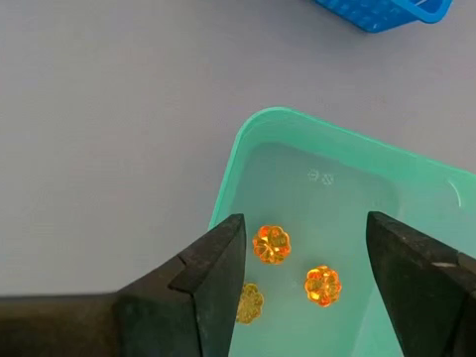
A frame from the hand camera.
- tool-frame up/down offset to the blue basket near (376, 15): Up by 78 millimetres.
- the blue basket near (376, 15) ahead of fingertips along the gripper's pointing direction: 102 millimetres.
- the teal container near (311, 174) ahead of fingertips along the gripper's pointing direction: 97 millimetres.
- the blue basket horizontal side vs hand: Right.
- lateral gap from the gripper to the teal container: Right by 13 millimetres.
